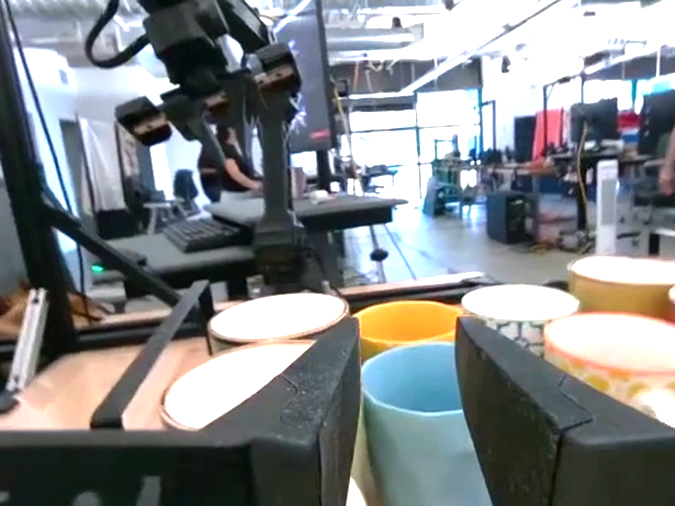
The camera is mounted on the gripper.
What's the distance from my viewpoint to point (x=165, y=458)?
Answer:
36 mm
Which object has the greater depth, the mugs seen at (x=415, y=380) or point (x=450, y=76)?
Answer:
point (x=450, y=76)
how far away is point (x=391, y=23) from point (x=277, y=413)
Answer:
6310 mm
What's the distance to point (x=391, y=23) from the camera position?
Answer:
5635 mm
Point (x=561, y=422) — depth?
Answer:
59 mm
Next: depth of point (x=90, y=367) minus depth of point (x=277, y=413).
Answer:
621 mm
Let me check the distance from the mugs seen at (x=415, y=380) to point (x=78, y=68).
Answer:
6291 mm
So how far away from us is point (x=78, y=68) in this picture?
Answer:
5381 mm
